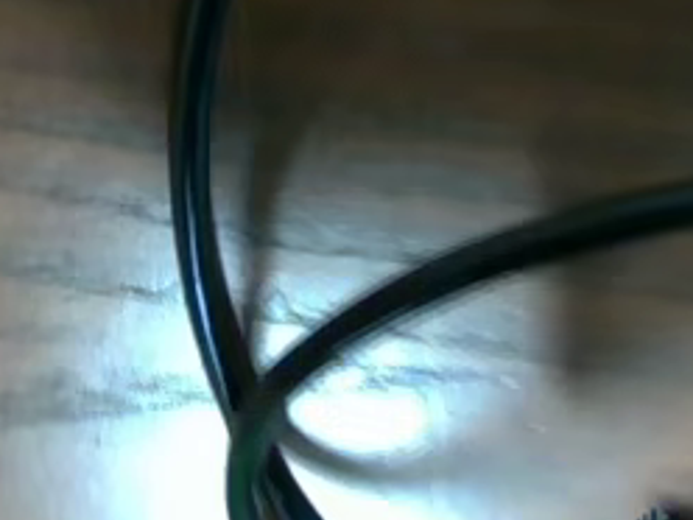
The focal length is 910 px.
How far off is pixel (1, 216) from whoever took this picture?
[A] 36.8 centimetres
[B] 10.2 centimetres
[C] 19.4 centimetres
[B]
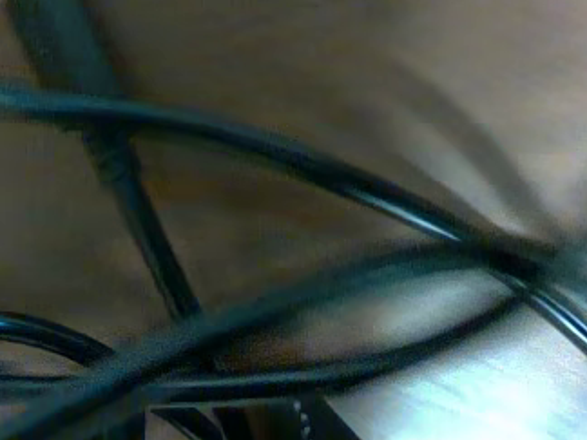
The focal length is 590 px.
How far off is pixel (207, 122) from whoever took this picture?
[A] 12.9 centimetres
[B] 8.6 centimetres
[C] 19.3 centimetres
[B]
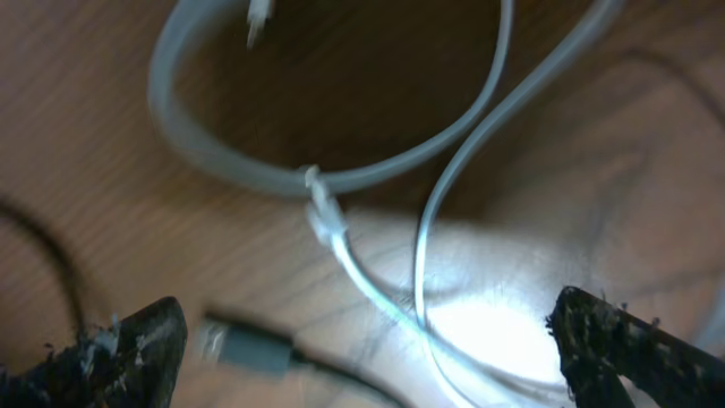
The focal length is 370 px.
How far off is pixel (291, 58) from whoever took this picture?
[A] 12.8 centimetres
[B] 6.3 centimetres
[A]
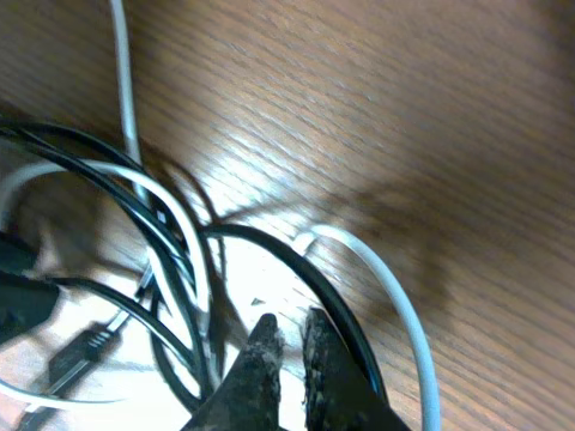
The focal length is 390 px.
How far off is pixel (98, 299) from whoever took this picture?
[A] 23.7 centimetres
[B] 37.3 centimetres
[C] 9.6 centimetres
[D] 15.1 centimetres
[D]
